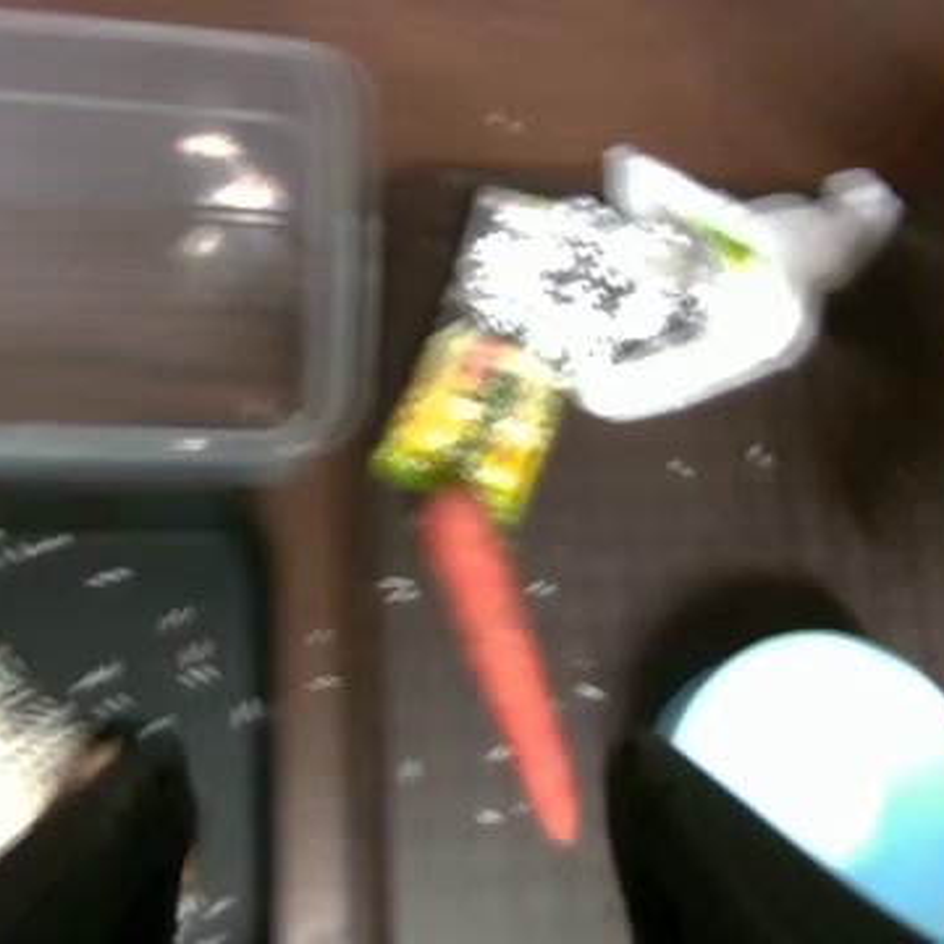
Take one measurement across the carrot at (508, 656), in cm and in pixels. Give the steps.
Real size ≈ 13.0 cm
Edges: (440, 492), (578, 823)
Size in the image = √((578 - 440)² + (823 - 492)²) = 359 px
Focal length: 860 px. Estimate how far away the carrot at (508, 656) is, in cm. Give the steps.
Distance from the camera = focal length × real size / size in the image = 860 × 13.0 / 359 = 31.1 cm
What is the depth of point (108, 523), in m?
0.31
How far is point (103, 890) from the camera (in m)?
0.07
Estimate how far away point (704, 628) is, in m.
0.34
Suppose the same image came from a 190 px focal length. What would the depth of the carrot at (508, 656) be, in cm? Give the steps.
Distance from the camera = focal length × real size / size in the image = 190 × 13.0 / 359 = 6.9 cm
